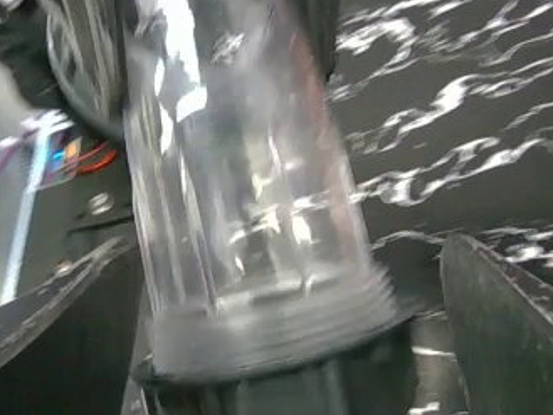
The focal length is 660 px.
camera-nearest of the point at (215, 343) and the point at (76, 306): point at (76, 306)
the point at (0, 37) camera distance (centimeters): 41.6
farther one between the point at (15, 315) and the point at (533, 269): point at (533, 269)
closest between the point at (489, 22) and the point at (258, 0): point at (258, 0)
